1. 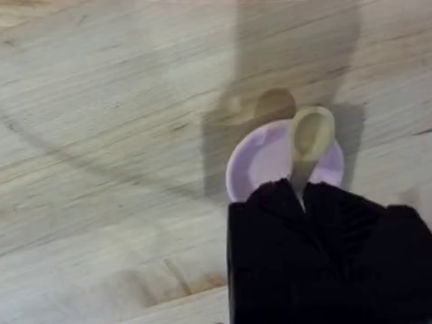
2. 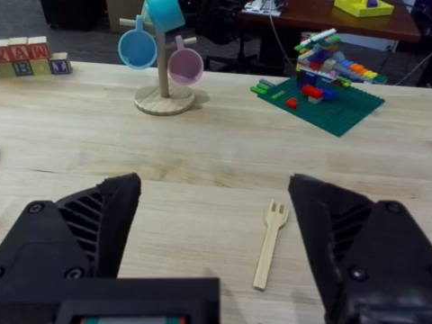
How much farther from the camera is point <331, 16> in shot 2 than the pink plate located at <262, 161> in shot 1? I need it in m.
1.054 m
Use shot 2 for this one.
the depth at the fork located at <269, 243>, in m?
0.335 m
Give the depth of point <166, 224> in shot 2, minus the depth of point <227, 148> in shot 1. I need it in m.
0.135 m
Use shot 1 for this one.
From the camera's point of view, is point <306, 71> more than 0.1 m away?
Yep
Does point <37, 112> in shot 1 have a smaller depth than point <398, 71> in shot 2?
Yep
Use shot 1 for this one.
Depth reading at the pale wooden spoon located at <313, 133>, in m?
0.198 m
